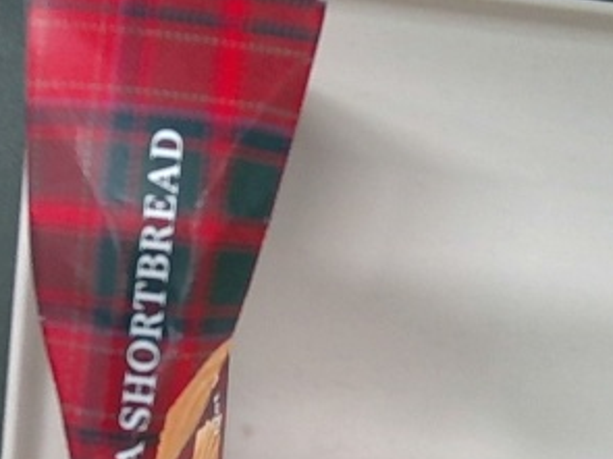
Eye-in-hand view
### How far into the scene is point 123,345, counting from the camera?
10.5 cm

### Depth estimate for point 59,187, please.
10.2 cm

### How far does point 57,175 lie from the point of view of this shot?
10.2 cm

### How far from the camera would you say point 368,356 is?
23.8 cm

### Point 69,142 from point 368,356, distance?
15.3 cm

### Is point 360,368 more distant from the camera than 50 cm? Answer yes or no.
No

